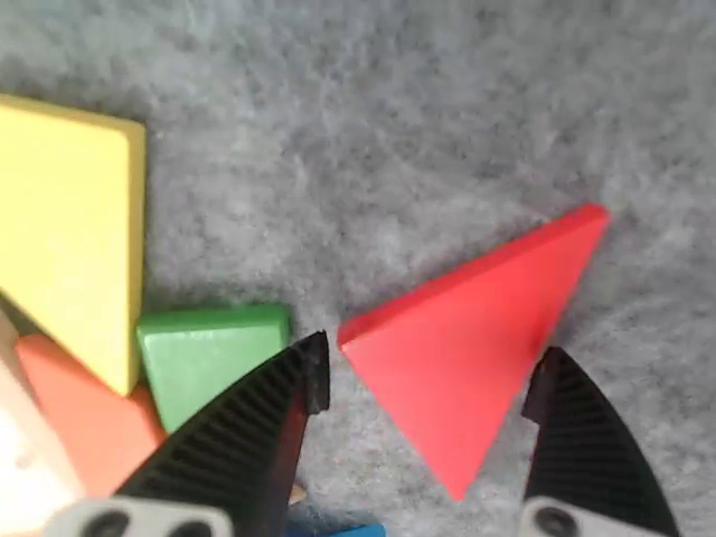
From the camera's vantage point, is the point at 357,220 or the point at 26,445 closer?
the point at 357,220

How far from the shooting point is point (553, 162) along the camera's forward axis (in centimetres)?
10.6

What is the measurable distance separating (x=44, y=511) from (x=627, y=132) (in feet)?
0.626

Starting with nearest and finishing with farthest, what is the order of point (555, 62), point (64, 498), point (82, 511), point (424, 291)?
point (82, 511) < point (555, 62) < point (424, 291) < point (64, 498)

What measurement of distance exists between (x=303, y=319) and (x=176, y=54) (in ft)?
0.219

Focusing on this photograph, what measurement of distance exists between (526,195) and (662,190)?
0.092ft

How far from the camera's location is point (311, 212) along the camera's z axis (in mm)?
115

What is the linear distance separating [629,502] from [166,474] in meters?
0.072

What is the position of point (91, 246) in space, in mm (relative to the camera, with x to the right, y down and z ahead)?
(-56, -4, 110)

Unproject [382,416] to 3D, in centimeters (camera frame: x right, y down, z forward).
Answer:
(0.9, 4.5, 14.8)

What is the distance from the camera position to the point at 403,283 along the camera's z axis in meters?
0.123

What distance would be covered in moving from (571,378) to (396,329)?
0.126 feet

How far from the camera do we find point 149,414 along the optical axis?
0.136 metres

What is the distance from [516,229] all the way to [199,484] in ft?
0.268

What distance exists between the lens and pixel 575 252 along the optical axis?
10.9 cm

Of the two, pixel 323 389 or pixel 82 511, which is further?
pixel 323 389

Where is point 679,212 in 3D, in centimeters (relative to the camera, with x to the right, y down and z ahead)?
(7.1, -1.1, 11.0)

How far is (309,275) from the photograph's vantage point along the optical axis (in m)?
0.123

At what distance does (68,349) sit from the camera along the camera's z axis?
0.129m

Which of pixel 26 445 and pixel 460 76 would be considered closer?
pixel 460 76

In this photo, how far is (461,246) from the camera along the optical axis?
11.8 centimetres

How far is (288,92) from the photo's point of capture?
0.101 metres

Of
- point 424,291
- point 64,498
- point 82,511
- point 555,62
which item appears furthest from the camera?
point 64,498
